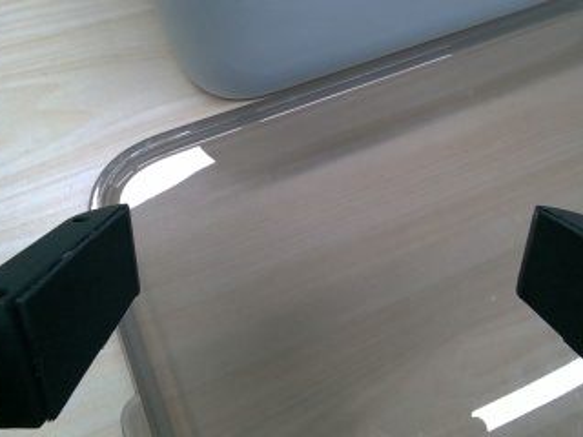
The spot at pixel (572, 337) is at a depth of 7.9 centimetres.
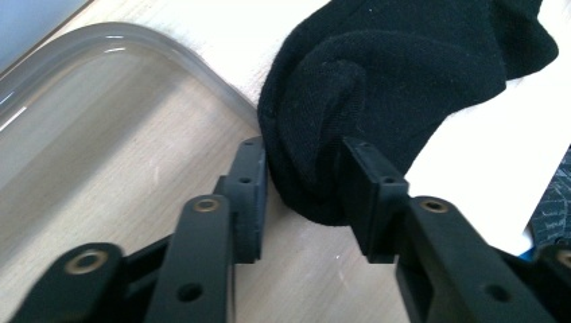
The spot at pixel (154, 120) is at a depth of 11.1 centimetres.
